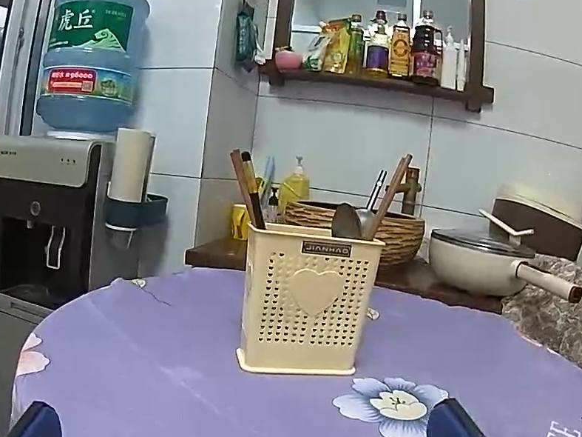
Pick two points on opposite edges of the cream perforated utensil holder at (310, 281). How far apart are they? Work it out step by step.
True size ~ 13.6 cm
Edges: (244, 296), (367, 307)
Size in pixels = sqrt((367 - 244)**2 + (307 - 296)**2) = 123 px
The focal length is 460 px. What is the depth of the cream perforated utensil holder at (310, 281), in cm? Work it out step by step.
Depth = focal length * true size / size in pixels = 460 * 13.6 / 123 = 50.9 cm
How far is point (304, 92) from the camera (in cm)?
144.5
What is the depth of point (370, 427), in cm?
38.9
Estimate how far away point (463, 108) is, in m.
1.29
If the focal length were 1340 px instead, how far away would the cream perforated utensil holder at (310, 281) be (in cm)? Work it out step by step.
Depth = focal length * true size / size in pixels = 1340 * 13.6 / 123 = 148.2 cm
